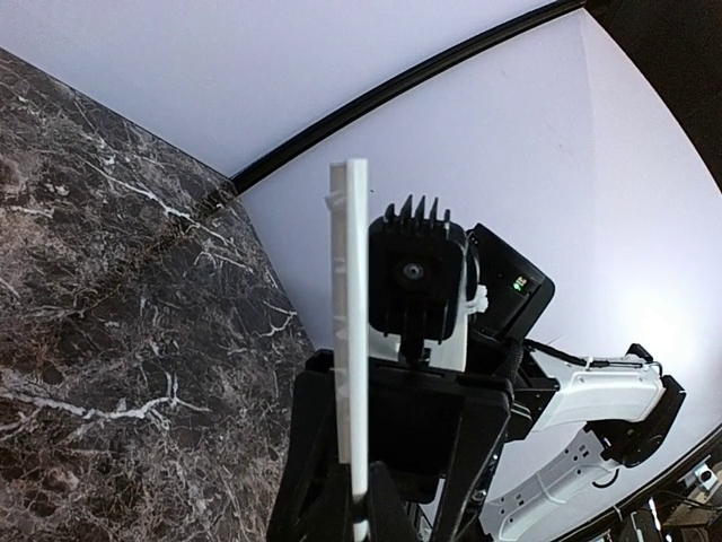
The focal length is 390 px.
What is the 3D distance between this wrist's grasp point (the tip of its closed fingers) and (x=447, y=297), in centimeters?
7.6

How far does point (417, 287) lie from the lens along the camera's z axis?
145 mm

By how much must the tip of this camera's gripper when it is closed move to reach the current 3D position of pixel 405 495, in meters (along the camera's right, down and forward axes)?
(0.024, 0.054, 0.073)

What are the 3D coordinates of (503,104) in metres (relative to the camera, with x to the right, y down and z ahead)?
(0.320, -0.353, 0.719)

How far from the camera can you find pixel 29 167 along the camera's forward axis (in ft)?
0.784

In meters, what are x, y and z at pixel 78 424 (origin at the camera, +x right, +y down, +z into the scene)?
(-0.172, 0.095, 0.189)

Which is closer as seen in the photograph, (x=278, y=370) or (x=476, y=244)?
(x=476, y=244)

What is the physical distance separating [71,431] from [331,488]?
8.00 inches

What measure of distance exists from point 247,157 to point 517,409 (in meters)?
0.708

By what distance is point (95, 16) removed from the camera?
12.11 inches

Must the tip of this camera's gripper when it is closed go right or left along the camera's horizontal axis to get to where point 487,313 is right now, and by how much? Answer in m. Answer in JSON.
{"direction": "right", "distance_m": 0.081}

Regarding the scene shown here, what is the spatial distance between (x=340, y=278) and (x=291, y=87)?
65.8 cm

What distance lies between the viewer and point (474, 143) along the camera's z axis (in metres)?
0.727

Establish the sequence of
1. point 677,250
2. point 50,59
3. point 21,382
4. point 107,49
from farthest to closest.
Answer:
point 677,250 > point 107,49 > point 50,59 > point 21,382

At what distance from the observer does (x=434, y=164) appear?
74.3cm

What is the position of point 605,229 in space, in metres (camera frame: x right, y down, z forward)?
(0.501, -0.084, 0.650)

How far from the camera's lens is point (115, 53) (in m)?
0.372

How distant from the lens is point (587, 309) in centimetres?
64.8

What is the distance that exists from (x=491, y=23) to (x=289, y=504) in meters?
0.913

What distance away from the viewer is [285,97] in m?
0.657

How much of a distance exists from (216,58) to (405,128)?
0.420 m

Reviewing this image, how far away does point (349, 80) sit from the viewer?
699 mm

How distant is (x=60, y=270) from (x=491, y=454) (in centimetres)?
30.1

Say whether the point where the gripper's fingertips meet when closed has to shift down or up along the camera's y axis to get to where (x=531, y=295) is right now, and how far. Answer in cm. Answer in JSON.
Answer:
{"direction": "up", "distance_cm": 4.0}

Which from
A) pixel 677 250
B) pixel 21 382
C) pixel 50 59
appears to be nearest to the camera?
pixel 21 382

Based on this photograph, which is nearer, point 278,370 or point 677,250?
point 278,370

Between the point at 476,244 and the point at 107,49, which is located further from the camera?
the point at 107,49
